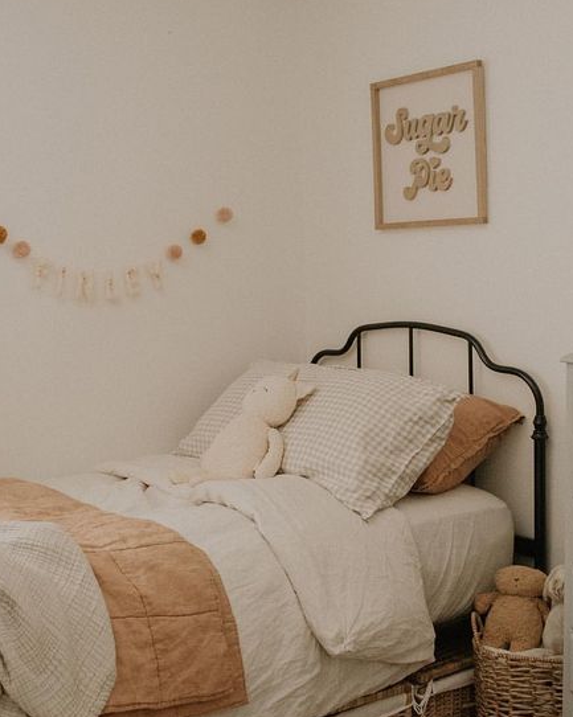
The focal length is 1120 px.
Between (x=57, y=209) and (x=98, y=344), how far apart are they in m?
0.47

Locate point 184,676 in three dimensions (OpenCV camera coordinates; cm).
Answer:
(-23, 72, 251)

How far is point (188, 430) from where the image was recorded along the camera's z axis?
4.09 meters

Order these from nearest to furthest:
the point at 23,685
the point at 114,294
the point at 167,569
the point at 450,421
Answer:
the point at 23,685 < the point at 167,569 < the point at 450,421 < the point at 114,294

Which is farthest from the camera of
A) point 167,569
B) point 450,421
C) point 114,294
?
point 114,294

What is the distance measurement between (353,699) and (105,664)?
788 mm

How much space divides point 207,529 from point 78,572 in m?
0.47

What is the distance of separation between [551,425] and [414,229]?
2.80ft

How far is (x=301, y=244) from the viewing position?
434cm

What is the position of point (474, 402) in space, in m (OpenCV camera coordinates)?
(0.58, 0.14, 3.45)

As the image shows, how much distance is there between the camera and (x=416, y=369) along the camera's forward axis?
153 inches

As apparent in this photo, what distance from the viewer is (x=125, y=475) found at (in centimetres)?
358

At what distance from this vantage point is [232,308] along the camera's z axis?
4.16m

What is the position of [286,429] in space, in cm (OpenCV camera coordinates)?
(0, 22, 341)

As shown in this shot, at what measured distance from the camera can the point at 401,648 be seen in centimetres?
292

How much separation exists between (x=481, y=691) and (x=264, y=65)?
2.39m

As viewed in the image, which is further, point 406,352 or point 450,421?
point 406,352

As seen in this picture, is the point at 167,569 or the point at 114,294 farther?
the point at 114,294

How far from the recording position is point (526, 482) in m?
3.49

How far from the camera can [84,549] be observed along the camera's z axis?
2674 millimetres

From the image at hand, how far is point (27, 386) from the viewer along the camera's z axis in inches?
145

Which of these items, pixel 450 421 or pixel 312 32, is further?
pixel 312 32

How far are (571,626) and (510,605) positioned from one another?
13.5 inches
